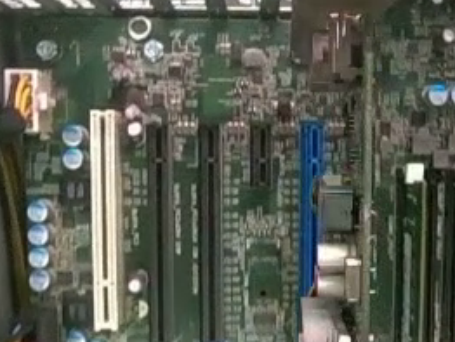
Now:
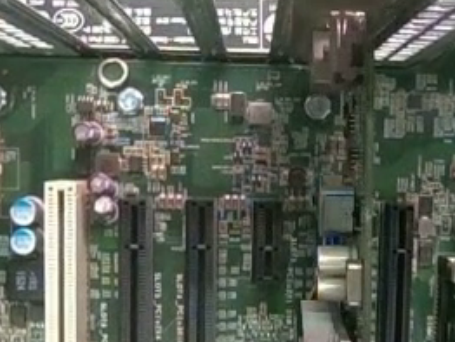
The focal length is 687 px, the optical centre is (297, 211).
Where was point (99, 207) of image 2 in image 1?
[131, 130]
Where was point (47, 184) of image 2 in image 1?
[92, 112]
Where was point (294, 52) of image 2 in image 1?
[279, 11]
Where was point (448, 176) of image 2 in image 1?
[402, 104]
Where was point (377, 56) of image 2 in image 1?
hidden
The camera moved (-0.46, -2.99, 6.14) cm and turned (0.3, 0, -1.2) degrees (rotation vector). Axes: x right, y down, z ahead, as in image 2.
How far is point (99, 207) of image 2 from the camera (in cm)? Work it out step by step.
In image 1: (131, 130)
Lens distortion: small
Corrected for the turn = (131, 130) rotated by (-0.3, 0, 1.2) degrees = (133, 130)
Parallax in y = 130 − 207 = -77 px
Pixels from centre = 130 − 211 = -81 px
Depth = (focal length × move down − pixels from centre × move ahead) / parallax = (687 × (-2.99) − (-81) × 6.14) / (-77) = (-2054.13 − (-497.34)) / (-77) = -1556.79 / (-77) = 20.2 cm
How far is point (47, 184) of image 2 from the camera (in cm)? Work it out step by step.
In image 1: (92, 112)
Lens distortion: small
Corrected for the turn = (92, 112) rotated by (-0.3, 0, 1.2) degrees = (94, 111)
Parallax in y = 111 − 184 = -73 px
Pixels from centre = 111 − 211 = -100 px
Depth = (focal length × move down − pixels from centre × move ahead) / parallax = (687 × (-2.99) − (-100) × 6.14) / (-73) = (-2054.13 − (-614)) / (-73) = -1440.13 / (-73) = 19.7 cm
